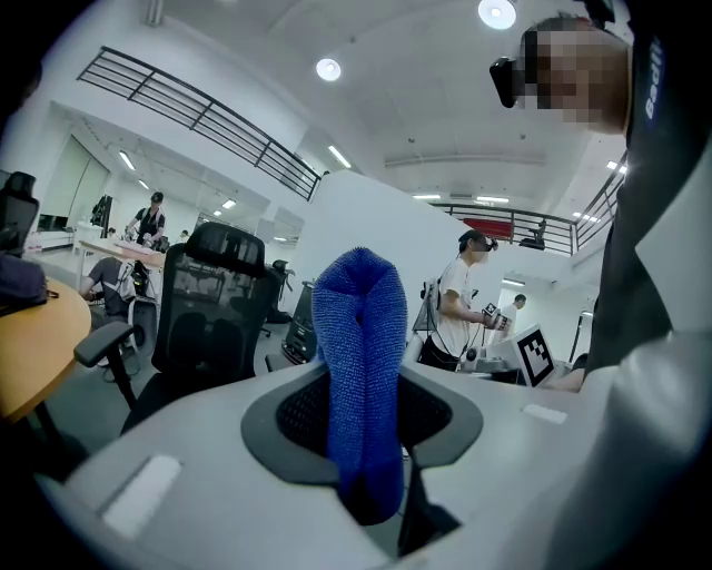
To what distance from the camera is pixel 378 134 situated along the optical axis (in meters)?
4.09

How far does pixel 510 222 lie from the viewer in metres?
2.73

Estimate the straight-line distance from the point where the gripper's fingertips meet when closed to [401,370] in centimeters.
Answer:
3.2

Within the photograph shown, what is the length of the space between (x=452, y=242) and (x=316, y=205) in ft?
9.61

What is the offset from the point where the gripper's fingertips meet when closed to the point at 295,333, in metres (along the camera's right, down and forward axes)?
(-0.783, 0.598, 1.822)

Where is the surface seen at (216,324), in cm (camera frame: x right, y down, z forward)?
(-57.3, 17.9, 54.7)

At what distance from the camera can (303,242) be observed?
3.46m

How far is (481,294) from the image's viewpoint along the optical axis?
1.66 meters

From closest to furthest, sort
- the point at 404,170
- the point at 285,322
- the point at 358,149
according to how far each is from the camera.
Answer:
the point at 285,322 → the point at 358,149 → the point at 404,170

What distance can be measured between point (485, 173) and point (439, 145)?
5.506ft

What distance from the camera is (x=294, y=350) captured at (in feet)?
6.19

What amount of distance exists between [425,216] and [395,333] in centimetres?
245.7

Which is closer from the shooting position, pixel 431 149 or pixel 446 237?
pixel 446 237

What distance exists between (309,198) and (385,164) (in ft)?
10.99

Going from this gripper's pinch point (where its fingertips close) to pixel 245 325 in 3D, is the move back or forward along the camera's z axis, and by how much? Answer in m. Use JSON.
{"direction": "forward", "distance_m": 0.502}

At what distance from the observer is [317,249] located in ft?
10.28

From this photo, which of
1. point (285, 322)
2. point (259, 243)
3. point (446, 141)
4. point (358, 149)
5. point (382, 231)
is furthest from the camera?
point (358, 149)

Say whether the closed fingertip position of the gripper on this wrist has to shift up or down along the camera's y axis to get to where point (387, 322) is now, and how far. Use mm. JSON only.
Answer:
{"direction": "up", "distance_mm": 31}

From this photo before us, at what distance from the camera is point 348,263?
0.311 ft

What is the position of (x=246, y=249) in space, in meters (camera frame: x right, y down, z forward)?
(-0.466, -0.125, 0.617)

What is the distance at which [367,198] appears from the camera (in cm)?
278.1

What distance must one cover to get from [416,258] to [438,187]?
16.883 feet

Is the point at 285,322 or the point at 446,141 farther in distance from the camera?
the point at 446,141

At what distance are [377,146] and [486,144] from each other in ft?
10.71

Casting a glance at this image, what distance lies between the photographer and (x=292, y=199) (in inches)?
135.80

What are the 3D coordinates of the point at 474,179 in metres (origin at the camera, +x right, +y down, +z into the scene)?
(3.786, -3.296, 4.398)
